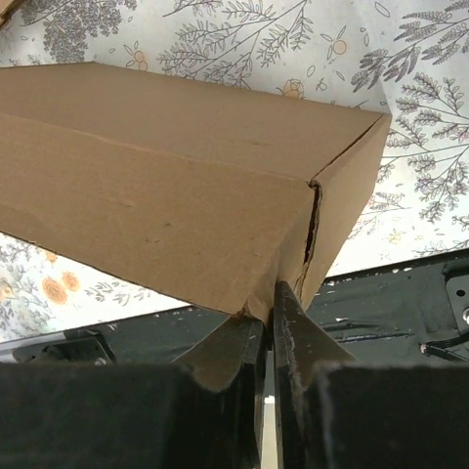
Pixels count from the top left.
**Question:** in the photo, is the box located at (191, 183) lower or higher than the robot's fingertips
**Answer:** higher

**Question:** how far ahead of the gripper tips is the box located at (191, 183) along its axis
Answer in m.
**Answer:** about 0.027 metres

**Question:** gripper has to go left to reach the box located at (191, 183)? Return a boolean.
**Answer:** true

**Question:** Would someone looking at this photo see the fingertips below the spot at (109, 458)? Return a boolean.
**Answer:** false

